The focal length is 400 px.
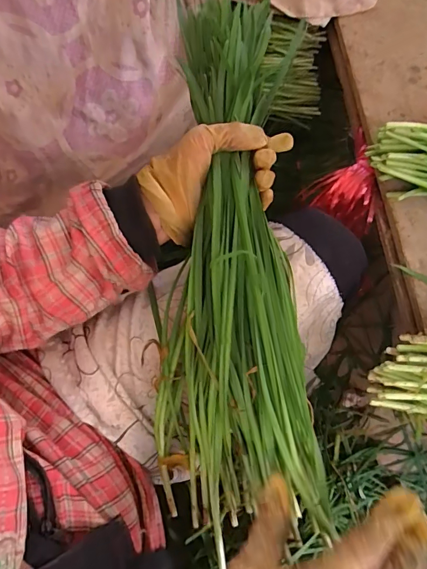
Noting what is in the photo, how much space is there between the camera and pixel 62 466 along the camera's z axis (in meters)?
0.30

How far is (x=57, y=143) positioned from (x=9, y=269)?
0.35 m

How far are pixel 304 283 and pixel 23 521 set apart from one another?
27.3cm

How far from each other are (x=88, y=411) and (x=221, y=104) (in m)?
0.29

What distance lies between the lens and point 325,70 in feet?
2.30

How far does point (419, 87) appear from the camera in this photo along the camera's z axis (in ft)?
1.62

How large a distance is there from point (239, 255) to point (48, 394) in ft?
0.68

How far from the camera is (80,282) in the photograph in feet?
1.06

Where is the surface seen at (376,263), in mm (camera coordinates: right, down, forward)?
(339, -44, 814)

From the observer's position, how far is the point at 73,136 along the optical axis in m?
0.59

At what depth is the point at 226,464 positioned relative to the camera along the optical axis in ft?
1.07

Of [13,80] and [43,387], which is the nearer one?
[43,387]

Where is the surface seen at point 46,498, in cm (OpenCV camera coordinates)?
(-12.1, 15.6, 29.1)

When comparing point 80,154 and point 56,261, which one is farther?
point 80,154

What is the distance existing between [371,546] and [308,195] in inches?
14.59

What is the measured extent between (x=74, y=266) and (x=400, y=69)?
1.573 ft

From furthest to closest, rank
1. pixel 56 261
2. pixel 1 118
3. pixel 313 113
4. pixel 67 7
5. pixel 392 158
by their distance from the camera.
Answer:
pixel 313 113 > pixel 1 118 > pixel 67 7 > pixel 392 158 > pixel 56 261

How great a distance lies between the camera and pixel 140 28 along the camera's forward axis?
505mm

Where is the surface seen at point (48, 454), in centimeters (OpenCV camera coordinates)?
(-12.6, 13.0, 30.6)

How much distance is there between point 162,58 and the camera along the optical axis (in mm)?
546

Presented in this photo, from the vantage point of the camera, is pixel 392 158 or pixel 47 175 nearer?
pixel 392 158

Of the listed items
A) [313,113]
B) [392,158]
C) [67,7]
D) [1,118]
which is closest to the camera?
[392,158]

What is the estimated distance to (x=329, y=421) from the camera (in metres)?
0.67
